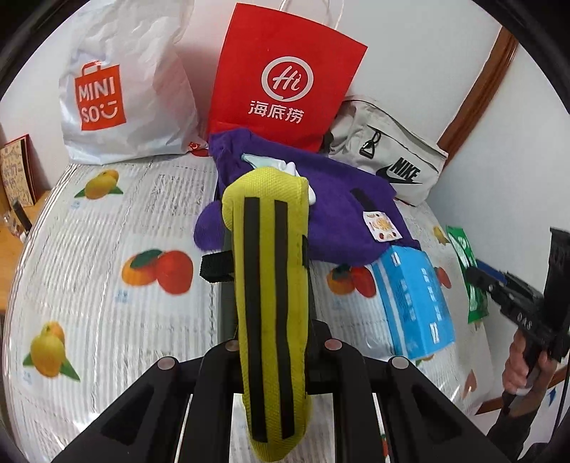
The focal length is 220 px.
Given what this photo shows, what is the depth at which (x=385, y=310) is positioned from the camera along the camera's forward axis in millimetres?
275

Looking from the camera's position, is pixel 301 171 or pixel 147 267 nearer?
pixel 147 267

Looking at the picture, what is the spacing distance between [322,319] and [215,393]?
204mm

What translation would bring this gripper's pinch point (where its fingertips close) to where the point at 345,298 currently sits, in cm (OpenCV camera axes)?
(8.3, 3.2, 13.8)

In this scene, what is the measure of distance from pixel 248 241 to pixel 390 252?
0.863 ft

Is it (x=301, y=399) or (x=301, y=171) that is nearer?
(x=301, y=399)

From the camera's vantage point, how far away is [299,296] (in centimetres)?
7.1

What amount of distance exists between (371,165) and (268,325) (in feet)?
1.467

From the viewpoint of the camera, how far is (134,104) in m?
0.185

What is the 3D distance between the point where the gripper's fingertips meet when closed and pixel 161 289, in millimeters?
142

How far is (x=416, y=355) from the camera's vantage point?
0.669ft

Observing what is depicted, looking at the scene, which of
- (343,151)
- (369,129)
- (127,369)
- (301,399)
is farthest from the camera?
(343,151)

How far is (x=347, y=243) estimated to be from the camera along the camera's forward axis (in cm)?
27.3

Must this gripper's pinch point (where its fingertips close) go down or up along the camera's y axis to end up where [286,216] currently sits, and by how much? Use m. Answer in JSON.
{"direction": "up", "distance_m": 0.045}

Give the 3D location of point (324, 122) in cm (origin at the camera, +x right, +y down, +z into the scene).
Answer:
(8.1, -23.7, 36.0)

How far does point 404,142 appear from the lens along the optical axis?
38.7 centimetres

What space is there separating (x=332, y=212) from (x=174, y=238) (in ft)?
0.792

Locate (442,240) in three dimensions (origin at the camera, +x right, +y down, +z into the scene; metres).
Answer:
(0.431, -0.018, 0.470)

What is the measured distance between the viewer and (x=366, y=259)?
0.978 ft

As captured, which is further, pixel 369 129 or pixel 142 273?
pixel 369 129

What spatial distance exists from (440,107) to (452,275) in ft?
1.703

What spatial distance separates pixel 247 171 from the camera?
329 mm

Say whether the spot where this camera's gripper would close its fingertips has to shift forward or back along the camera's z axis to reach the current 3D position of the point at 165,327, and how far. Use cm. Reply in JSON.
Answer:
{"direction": "forward", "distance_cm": 5.0}

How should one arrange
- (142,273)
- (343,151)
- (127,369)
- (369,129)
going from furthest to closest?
(343,151) > (369,129) > (142,273) > (127,369)

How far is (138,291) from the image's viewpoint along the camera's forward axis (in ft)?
0.618

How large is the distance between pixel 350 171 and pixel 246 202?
0.400m

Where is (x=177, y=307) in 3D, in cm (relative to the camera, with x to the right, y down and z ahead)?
(-10.4, 6.0, 19.6)
